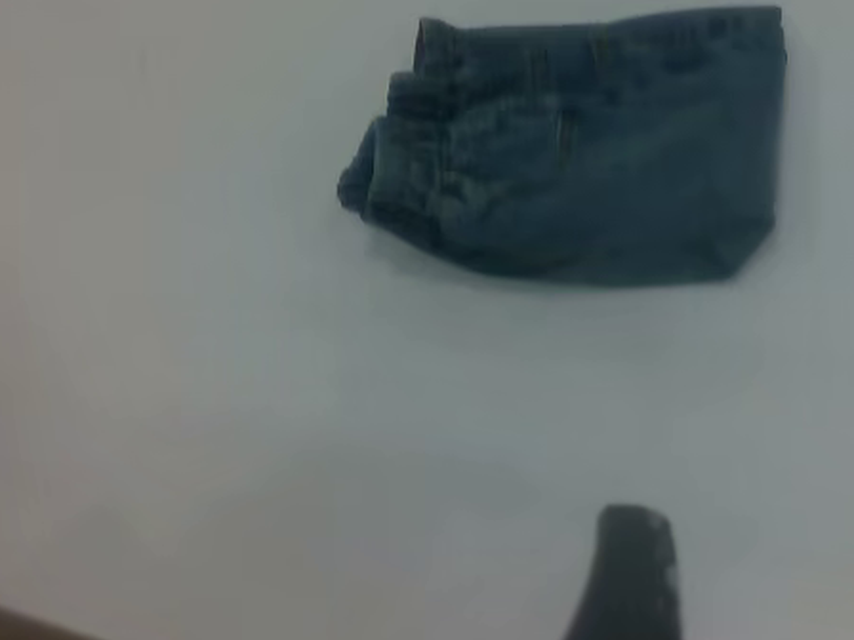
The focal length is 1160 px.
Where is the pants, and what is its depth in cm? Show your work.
Pixel: (576, 151)
Edge pixels: (352, 160), (778, 143)
Size in the image = sqrt((778 - 352)^2 + (160 - 143)^2) = 426 px
Real size ≈ 25.6 cm
Distance = focal length * real size / size in the image = 1160 * 25.6 / 426 = 69.7 cm
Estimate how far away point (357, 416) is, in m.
0.652
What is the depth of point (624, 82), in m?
0.746
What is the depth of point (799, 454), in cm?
59.1
